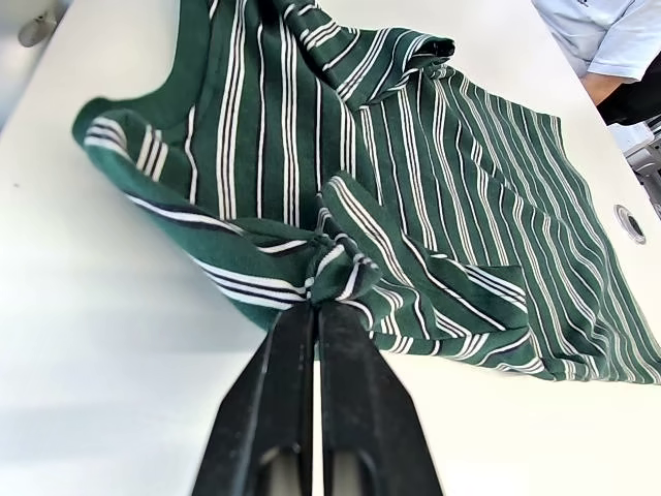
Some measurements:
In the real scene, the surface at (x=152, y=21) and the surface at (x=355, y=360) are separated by 23.2 centimeters, point to point.
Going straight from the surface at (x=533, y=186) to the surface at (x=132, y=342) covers 33.4 centimeters.
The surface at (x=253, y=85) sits 17.9 centimeters from the camera.
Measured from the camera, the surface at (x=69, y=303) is 11.6 centimeters away.
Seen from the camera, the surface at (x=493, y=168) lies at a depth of 26.9 centimeters.
